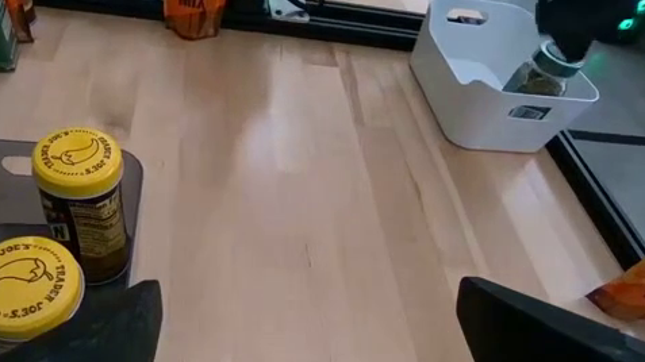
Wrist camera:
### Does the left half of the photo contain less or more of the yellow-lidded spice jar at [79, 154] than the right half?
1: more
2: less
1: more

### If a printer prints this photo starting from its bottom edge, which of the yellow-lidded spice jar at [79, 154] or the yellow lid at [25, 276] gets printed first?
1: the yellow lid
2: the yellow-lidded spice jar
1: the yellow lid

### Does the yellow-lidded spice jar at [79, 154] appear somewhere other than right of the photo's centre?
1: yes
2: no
1: yes

